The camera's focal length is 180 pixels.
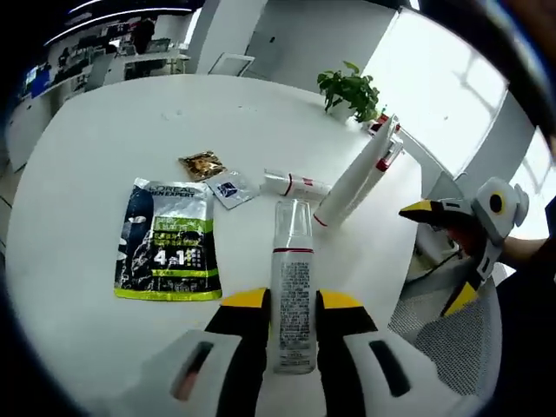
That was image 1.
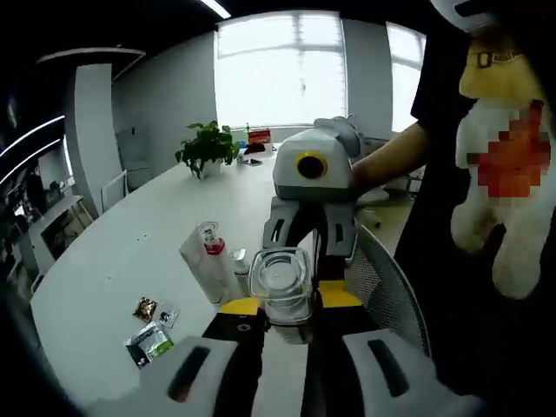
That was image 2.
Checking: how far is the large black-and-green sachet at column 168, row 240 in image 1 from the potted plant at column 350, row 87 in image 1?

98.2 centimeters

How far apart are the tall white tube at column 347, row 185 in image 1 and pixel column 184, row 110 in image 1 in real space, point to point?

45.0 centimeters

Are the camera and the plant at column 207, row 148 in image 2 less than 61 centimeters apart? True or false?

false

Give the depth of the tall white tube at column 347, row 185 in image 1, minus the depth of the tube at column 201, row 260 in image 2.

-8.3 centimeters

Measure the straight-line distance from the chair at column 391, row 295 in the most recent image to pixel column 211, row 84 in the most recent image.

286.8 centimeters

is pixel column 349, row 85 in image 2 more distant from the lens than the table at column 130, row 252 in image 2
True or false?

true

